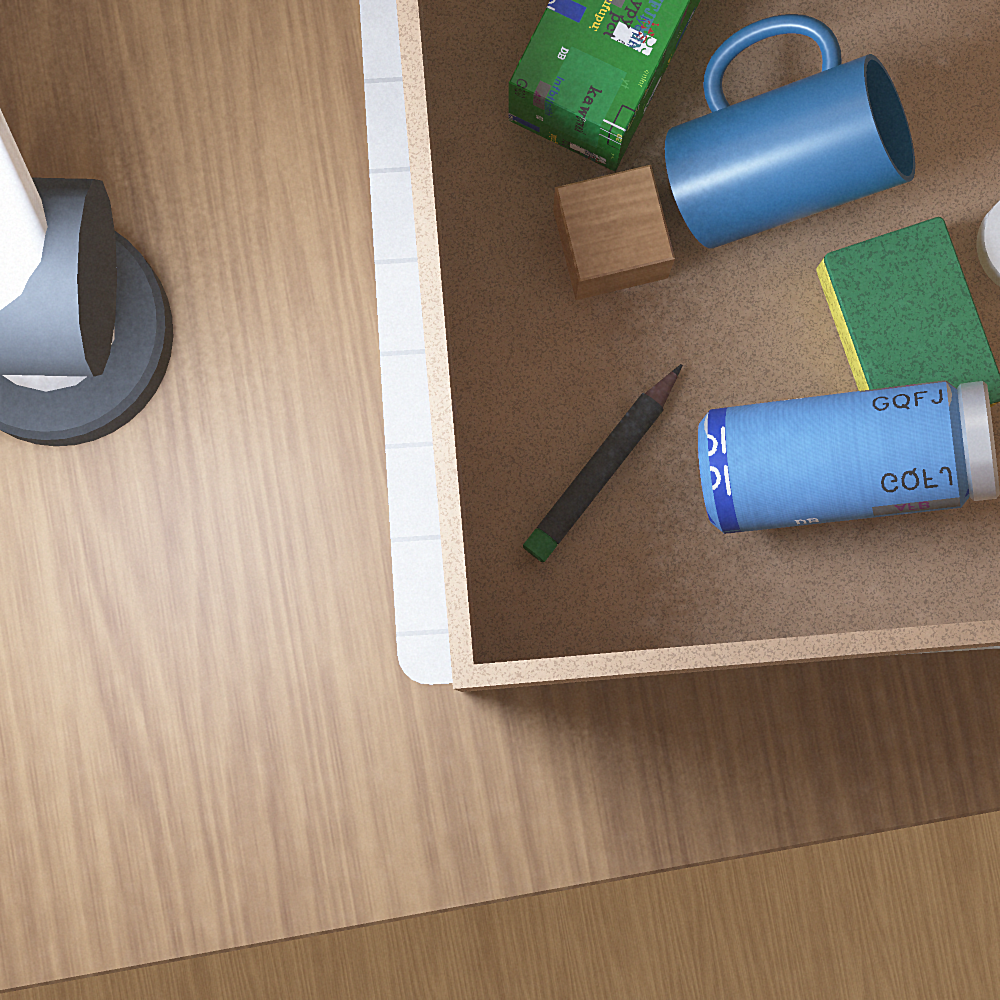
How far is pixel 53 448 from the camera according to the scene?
1.140 m

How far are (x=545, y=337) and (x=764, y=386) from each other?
4.83 inches

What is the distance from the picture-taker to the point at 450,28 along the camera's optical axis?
115.9 centimetres

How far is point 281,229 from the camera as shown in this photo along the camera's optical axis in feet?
3.779

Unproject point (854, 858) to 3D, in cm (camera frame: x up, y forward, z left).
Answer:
(-31.2, 181.0, -30.8)

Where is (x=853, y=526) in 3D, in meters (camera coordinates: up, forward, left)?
(-0.014, 1.131, -0.192)

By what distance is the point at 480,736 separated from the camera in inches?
44.23

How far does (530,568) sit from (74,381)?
26.3 centimetres

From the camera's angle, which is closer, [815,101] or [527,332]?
[815,101]

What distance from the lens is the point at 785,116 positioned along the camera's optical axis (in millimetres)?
1061

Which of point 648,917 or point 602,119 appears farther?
point 648,917

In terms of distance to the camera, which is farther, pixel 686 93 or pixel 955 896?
pixel 955 896

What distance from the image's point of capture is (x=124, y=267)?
1.115m

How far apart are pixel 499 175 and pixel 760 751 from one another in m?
0.346

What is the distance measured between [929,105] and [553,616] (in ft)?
1.155

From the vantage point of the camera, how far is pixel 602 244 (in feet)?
3.588

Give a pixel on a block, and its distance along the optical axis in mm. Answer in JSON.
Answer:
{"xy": [613, 232], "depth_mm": 1094}

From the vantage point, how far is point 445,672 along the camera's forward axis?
1.126 metres

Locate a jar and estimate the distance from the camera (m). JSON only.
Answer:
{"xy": [847, 456], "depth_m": 1.044}
